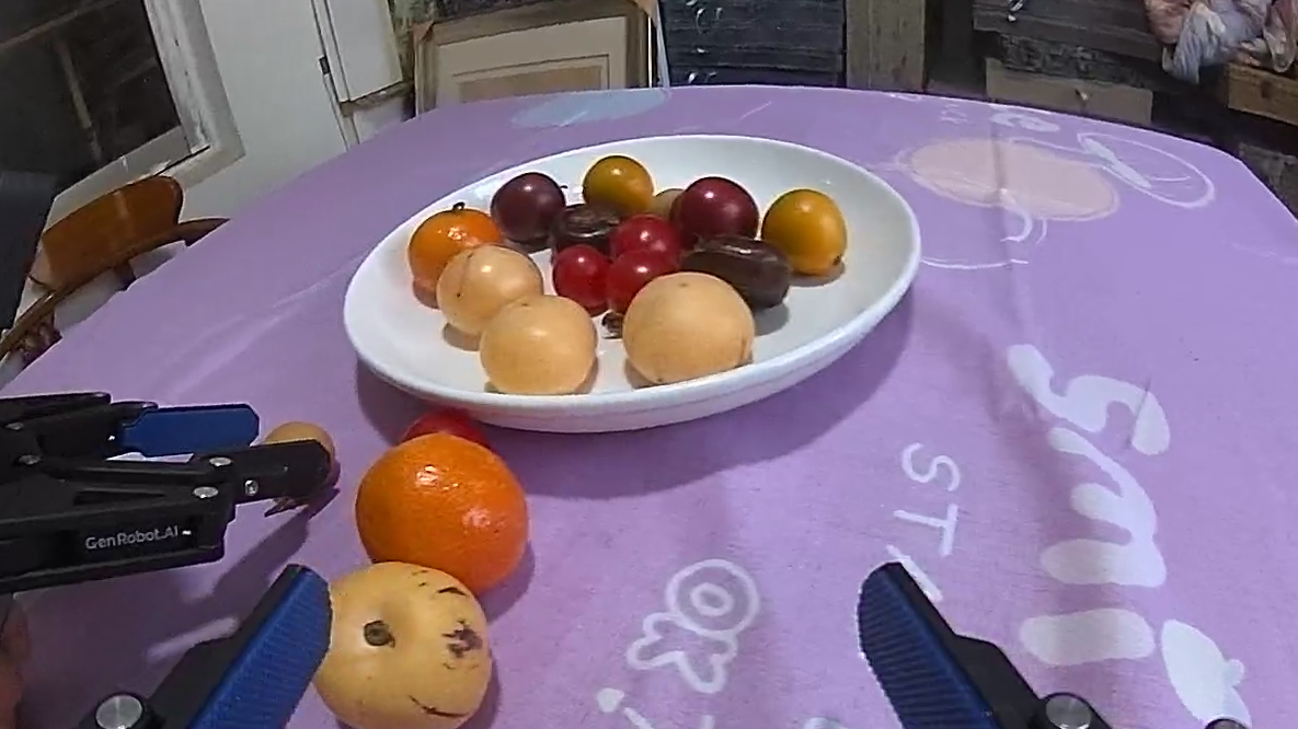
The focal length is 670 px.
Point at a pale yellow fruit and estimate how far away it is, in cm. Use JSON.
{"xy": [404, 649], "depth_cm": 13.8}
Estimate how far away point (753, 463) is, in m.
0.217
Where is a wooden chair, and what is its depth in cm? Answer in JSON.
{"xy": [105, 238], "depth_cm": 88.0}
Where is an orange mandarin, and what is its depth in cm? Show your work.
Pixel: (443, 510)
Edge pixels: (361, 481), (528, 533)
Size in pixels = sqrt((528 - 361)^2 + (533 - 481)^2) = 175 px
Actual size: about 4.8 cm
Distance from the camera = focal length * actual size / size in pixels = 670 * 4.8 / 175 = 18.4 cm
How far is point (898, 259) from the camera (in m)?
0.242
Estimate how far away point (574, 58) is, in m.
1.340
